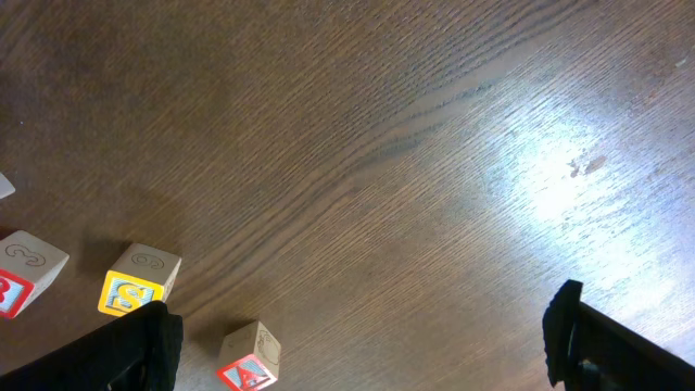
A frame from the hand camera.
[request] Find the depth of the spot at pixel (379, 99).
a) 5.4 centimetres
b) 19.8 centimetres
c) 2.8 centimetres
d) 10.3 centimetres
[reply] b
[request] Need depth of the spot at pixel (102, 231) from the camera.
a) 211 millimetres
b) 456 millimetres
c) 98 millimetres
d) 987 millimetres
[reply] a
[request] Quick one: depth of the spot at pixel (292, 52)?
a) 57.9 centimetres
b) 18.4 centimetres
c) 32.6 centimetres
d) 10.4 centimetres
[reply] b
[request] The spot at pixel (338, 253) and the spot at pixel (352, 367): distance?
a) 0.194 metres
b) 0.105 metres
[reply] b
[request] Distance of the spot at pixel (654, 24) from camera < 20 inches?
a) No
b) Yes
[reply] b
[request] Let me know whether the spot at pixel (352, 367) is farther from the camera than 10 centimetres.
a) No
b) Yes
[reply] b
